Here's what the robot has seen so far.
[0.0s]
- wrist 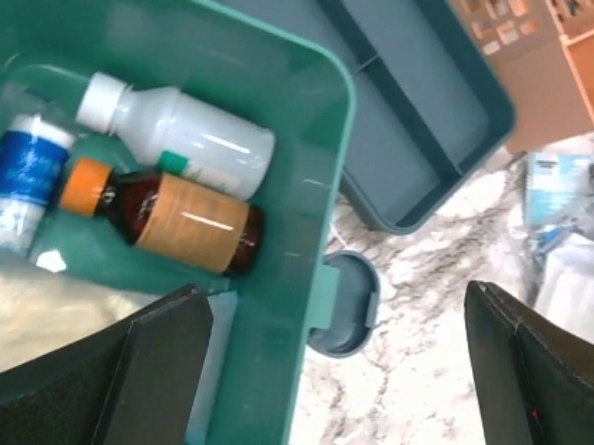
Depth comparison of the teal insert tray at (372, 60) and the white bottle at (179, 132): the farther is the teal insert tray.
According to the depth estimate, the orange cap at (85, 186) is 290 millimeters from the camera.
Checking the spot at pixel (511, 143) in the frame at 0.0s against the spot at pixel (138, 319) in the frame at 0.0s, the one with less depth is the spot at pixel (138, 319) in the frame at 0.0s.
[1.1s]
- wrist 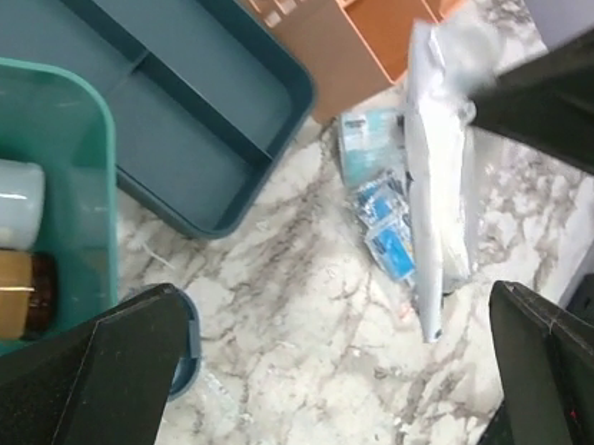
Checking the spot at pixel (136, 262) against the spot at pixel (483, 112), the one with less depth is the spot at pixel (483, 112).
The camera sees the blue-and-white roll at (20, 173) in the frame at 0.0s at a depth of 285 millimeters.
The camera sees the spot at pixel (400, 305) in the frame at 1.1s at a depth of 464 millimeters.
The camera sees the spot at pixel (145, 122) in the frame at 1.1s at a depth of 370 millimeters.
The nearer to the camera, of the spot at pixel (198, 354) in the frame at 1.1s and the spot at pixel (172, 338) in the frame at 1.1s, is the spot at pixel (172, 338) in the frame at 1.1s.
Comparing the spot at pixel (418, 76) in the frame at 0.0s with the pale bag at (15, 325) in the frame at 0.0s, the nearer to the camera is the pale bag at (15, 325) in the frame at 0.0s.
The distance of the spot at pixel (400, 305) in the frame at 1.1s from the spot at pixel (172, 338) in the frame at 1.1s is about 344 millimeters.
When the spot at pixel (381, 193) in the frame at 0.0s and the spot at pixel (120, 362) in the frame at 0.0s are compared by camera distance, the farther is the spot at pixel (381, 193) in the frame at 0.0s.
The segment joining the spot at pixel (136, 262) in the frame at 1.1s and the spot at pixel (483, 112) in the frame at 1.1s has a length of 228 millimeters.
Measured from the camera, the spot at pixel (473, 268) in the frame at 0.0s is 418 millimeters away.
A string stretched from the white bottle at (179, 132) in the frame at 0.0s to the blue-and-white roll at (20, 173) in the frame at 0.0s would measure 77 millimeters.
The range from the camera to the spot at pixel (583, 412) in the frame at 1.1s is 84 millimeters.
